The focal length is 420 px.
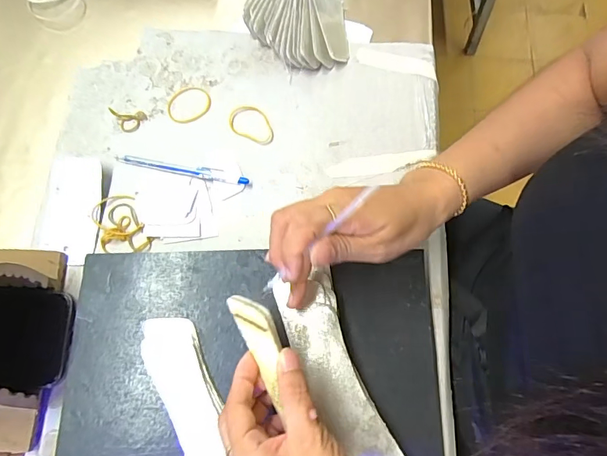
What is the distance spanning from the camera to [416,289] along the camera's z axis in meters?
0.377

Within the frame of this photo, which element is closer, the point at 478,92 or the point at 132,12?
the point at 132,12

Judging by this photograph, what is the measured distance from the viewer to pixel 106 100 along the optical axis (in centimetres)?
44.9

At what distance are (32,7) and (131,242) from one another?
0.303 meters

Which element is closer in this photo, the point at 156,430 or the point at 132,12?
the point at 156,430

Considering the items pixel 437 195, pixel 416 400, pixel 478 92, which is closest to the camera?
pixel 437 195

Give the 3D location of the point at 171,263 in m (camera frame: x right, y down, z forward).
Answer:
(-0.118, 0.032, 0.379)

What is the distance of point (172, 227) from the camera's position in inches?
16.03

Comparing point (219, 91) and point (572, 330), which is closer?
point (572, 330)

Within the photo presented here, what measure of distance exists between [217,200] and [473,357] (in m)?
0.280

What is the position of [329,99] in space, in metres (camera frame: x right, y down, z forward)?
(0.028, -0.137, 0.454)

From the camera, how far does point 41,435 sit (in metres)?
0.357

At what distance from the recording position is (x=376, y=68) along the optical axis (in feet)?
1.524

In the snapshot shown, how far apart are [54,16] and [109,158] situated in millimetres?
194

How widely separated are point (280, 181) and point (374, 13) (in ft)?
0.776

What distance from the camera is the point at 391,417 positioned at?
350mm

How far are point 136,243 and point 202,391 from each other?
0.153 metres

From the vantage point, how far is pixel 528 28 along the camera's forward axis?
4.590 feet

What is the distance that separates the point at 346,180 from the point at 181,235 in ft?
0.561

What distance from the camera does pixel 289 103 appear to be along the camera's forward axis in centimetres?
45.2

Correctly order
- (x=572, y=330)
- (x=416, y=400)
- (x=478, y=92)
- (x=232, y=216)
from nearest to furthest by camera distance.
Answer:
1. (x=572, y=330)
2. (x=416, y=400)
3. (x=232, y=216)
4. (x=478, y=92)

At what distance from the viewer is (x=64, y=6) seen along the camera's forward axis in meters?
0.482

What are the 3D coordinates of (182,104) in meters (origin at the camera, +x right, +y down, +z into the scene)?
(-0.128, -0.131, 0.449)
